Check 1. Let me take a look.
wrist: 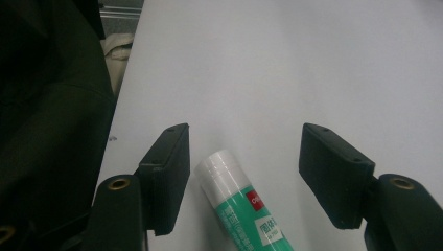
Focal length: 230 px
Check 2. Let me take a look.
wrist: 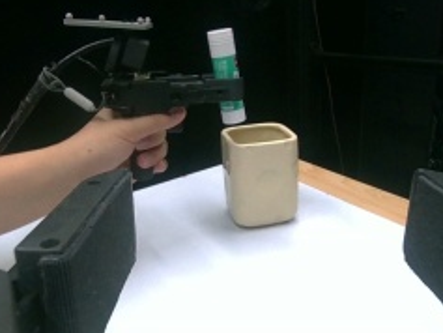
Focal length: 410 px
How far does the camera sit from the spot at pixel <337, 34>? Approx. 155.2 cm
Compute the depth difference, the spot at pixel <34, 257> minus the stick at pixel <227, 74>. Approx. -34.4 cm
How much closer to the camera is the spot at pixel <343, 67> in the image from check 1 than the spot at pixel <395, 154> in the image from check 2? 146.1 cm
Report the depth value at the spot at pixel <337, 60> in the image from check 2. Approx. 141.5 cm
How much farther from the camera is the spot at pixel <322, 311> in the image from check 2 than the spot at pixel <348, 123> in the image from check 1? 16.8 cm
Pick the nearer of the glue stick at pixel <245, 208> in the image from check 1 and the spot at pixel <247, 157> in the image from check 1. The glue stick at pixel <245, 208> in the image from check 1
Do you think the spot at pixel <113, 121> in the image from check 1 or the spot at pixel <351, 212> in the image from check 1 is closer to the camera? The spot at pixel <351, 212> in the image from check 1
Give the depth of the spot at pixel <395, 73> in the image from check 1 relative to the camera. Approx. 21.5 cm
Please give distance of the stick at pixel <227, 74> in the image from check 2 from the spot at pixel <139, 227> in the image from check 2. Approx. 22.8 cm
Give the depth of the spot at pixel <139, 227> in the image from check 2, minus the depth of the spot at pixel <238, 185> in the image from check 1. 39.0 cm
